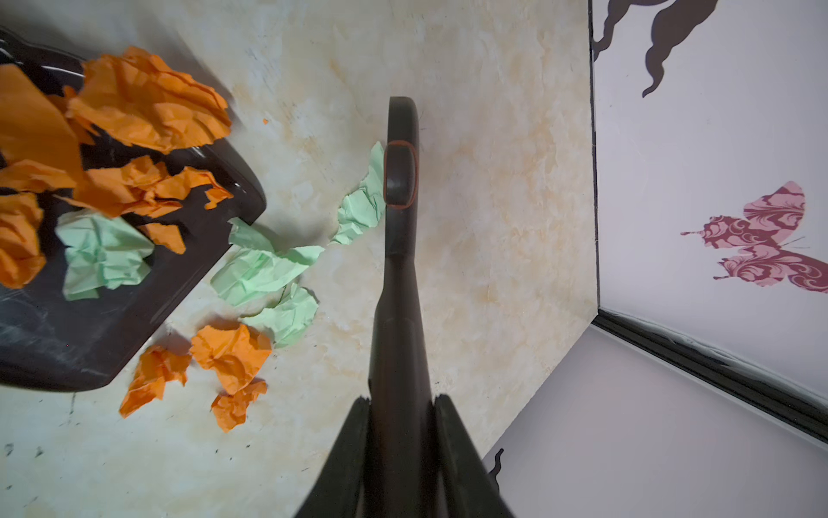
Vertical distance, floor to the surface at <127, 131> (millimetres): 38
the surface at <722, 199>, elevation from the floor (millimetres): 140
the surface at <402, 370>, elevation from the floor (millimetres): 184
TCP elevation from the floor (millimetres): 184
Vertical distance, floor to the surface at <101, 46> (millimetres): 0
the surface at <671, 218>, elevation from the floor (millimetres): 87
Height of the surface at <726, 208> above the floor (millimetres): 146
